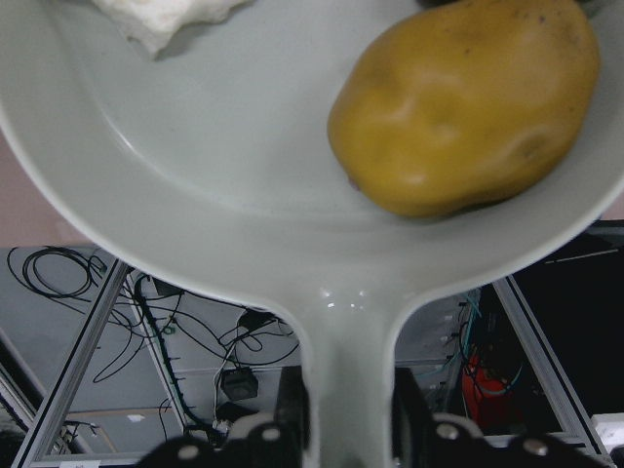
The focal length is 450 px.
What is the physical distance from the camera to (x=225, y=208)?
0.181 meters

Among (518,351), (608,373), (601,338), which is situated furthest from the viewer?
(518,351)

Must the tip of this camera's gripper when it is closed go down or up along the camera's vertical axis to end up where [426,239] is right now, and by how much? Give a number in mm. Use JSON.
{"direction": "up", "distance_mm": 56}

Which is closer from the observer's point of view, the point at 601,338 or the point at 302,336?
the point at 302,336

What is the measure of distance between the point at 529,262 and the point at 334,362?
64 millimetres

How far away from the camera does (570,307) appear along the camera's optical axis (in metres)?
1.145

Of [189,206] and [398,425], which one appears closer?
[398,425]

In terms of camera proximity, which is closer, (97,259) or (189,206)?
(189,206)

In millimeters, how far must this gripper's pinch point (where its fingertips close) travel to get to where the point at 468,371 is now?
1461

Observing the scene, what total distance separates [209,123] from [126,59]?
1.47 inches

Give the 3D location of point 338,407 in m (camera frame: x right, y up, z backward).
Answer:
(0.007, -0.050, -0.131)

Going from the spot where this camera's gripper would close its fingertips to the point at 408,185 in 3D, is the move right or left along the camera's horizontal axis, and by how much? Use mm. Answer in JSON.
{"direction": "right", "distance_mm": 18}

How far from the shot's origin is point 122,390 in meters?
1.853

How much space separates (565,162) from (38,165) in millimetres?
162

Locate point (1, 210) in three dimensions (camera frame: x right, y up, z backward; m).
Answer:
(-0.322, 0.025, -0.464)

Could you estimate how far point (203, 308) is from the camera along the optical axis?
1.529 m

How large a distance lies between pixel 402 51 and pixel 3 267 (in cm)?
178.6

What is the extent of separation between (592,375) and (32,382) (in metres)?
2.028

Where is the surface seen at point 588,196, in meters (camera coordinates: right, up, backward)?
(0.080, 0.011, -0.132)

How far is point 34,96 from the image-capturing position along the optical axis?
141mm

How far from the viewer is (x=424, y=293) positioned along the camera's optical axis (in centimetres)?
13.5

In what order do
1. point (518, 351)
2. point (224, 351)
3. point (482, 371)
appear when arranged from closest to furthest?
point (518, 351) → point (482, 371) → point (224, 351)

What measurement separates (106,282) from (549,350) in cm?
118.3

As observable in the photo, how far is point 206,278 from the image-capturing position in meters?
0.140

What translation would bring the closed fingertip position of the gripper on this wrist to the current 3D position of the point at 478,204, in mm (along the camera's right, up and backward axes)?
(47, 68, -3)

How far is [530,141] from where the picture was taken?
0.135m

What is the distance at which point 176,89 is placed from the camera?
0.177 meters
